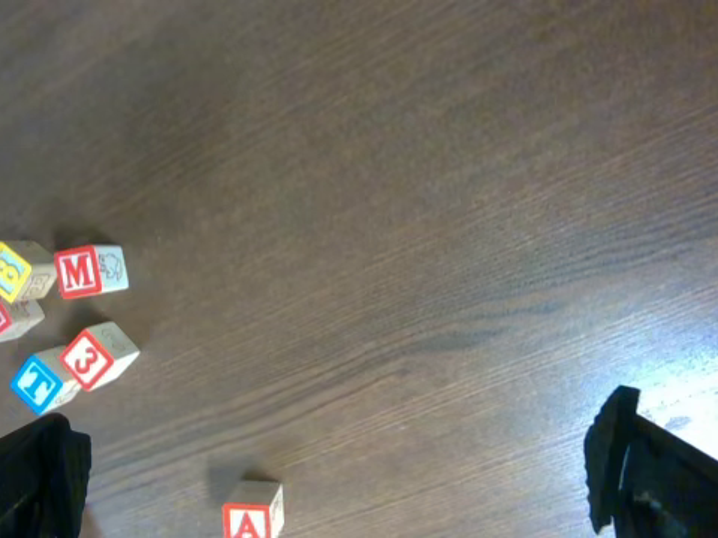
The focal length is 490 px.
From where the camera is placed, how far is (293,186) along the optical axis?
1.010 ft

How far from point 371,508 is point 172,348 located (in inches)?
6.63

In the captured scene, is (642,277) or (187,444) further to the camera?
(187,444)

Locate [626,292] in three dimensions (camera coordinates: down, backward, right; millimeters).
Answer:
(13, -294, 153)

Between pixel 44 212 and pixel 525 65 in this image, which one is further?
pixel 44 212

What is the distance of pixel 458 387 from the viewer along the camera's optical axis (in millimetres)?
306

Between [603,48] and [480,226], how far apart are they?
121mm

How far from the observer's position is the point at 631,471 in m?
0.081

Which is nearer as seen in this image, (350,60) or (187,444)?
(350,60)

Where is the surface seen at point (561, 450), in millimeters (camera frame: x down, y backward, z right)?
(109, -302, 120)

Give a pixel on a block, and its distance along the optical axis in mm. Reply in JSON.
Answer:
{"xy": [252, 514], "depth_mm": 290}

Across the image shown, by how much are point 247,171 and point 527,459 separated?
250 millimetres

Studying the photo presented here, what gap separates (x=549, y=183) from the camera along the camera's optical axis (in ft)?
0.967

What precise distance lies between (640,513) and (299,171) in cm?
26.0

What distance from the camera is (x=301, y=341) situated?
31.3 cm

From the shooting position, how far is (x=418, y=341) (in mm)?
306

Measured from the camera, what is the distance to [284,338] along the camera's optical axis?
314mm

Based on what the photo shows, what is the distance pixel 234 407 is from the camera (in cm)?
31.9
